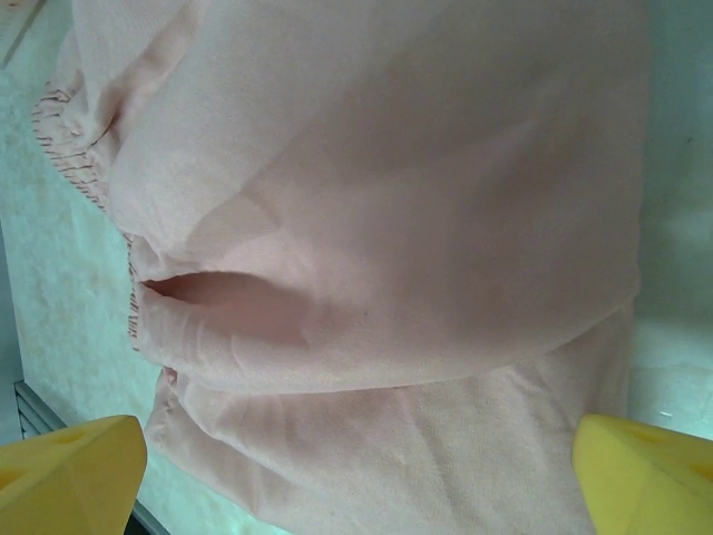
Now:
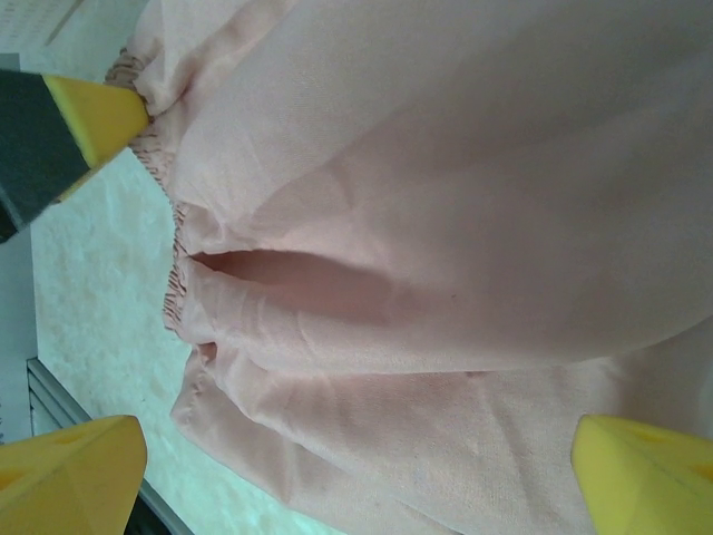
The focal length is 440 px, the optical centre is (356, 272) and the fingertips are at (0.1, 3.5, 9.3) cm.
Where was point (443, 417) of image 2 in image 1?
[373, 429]
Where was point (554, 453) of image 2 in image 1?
[473, 459]
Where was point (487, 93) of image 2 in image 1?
[373, 118]
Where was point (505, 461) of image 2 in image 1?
[429, 470]
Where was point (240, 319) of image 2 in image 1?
[181, 346]
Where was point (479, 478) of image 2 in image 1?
[407, 487]
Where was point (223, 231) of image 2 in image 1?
[161, 259]
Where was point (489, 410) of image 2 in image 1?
[412, 421]
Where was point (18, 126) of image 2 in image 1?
out of view
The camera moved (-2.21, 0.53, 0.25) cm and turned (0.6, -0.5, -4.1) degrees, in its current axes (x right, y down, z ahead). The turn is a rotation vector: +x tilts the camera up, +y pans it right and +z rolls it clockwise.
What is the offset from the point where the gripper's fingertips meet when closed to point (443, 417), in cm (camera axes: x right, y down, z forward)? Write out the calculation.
In image 1: (373, 429)
Lens distortion: small
With the camera's turn undone = (373, 429) rotated by (-0.6, 0.5, 4.1) degrees = (365, 435)
Shift in x = 365 − 443 = -78 px
Pixels from centre = 365 − 356 = 9 px
Depth = (focal length × move right − pixels from centre × move ahead) ÷ shift = (440 × (-2.21) − 9 × 0.25) ÷ (-78) = (-972.4 − 2.25) ÷ (-78) = -974.65 ÷ (-78) = 12.5 cm
Right of the camera = (x − centre x) × depth ÷ focal length = (443 − 356) × 12.5 ÷ 440 = 2.5 cm
Down from the camera = (y − centre y) × depth ÷ focal length = (417 − 272) × 12.5 ÷ 440 = 4.1 cm
Offset = (right, down, depth) − fingertips = (2.5, 4.1, 12.5) − (0.1, 3.5, 9.3) = (2.4, 0.6, 3.2) cm
Would closing now pinch that exact spot? no
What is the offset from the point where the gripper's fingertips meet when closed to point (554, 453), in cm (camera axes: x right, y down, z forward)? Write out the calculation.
In image 1: (473, 459)
Lens distortion: small
With the camera's turn undone = (473, 459) rotated by (-0.6, 0.5, 4.1) degrees = (464, 473)
Shift in x = 464 − 554 = -90 px
Pixels from centre = 464 − 356 = 108 px
Depth = (focal length × move right − pixels from centre × move ahead) ÷ shift = (440 × (-2.21) − 108 × 0.25) ÷ (-90) = (-972.4 − 27) ÷ (-90) = -999.4 ÷ (-90) = 11.1 cm
Right of the camera = (x − centre x) × depth ÷ focal length = (554 − 356) × 11.1 ÷ 440 = 5.0 cm
Down from the camera = (y − centre y) × depth ÷ focal length = (453 − 272) × 11.1 ÷ 440 = 4.6 cm
Offset = (right, down, depth) − fingertips = (5.0, 4.6, 11.1) − (0.1, 3.5, 9.3) = (4.9, 1.1, 1.8) cm
Would closing now pinch that exact spot? maybe
